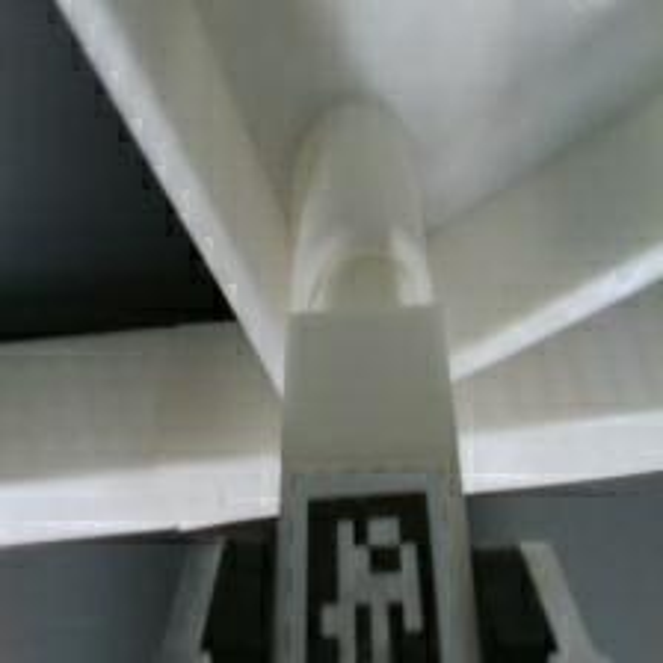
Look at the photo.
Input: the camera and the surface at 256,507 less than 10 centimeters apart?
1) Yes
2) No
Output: 2
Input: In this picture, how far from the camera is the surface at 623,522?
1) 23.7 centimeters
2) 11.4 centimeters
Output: 1
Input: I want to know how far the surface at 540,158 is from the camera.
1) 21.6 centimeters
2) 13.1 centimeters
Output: 2
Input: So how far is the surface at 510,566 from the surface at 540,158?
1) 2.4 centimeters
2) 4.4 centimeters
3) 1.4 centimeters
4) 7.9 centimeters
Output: 4
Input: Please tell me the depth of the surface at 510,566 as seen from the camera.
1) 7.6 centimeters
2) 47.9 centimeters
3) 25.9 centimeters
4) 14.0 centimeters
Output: 1
